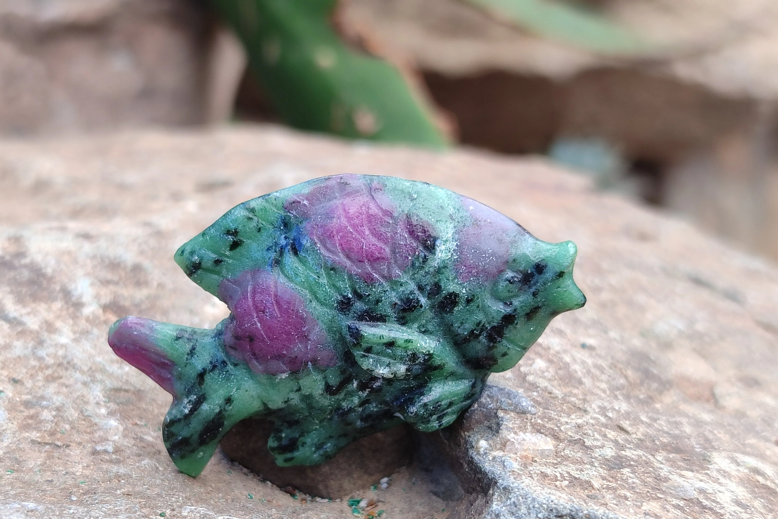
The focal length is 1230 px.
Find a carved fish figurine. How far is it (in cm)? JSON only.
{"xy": [349, 314], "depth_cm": 13.0}
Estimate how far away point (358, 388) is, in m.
0.132
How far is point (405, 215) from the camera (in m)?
0.130
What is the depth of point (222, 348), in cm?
13.3
